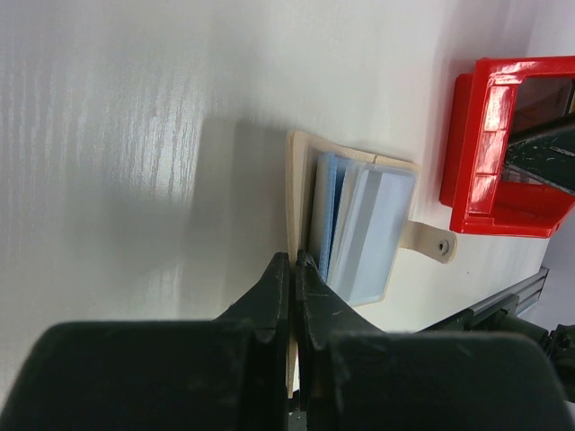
(1) I'd like to know which is nearer the camera: the spot at (333, 16) or the spot at (30, 160).
(a) the spot at (333, 16)
(b) the spot at (30, 160)
Solution: b
(2) I'd like to know which is nearer the camera: the spot at (439, 109) or the spot at (114, 65).
(a) the spot at (439, 109)
(b) the spot at (114, 65)
Solution: b
(3) I'd like to know which is nearer the camera: the spot at (56, 292) or the spot at (559, 263).
(a) the spot at (56, 292)
(b) the spot at (559, 263)
Solution: a
(4) Estimate how far the spot at (30, 160) lies from the spot at (333, 16) in the physical scene.
(a) 13.8 cm
(b) 7.4 cm
Solution: a
(5) I'd like the distance from the camera to the spot at (511, 17).
(a) 28.6 cm
(b) 54.6 cm
Solution: a
(6) Not the pixel distance, the real one: how far is the spot at (114, 65) from the spot at (56, 292)?
(a) 7.8 cm
(b) 16.3 cm
(c) 11.3 cm
(d) 5.4 cm
Solution: a
